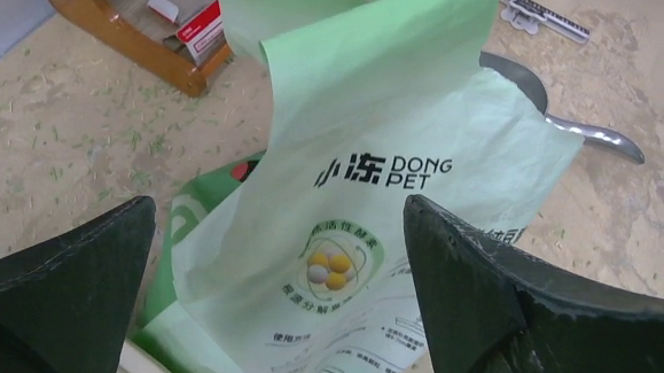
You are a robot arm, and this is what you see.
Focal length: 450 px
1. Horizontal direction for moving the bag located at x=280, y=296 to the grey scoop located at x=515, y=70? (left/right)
Right.
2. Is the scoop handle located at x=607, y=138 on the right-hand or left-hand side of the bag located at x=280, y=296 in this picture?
Right.
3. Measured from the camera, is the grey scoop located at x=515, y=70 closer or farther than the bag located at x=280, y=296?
Farther.
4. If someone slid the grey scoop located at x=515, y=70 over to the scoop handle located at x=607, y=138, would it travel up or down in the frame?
Down.
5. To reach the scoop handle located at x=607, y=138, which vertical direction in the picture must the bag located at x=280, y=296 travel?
Up.
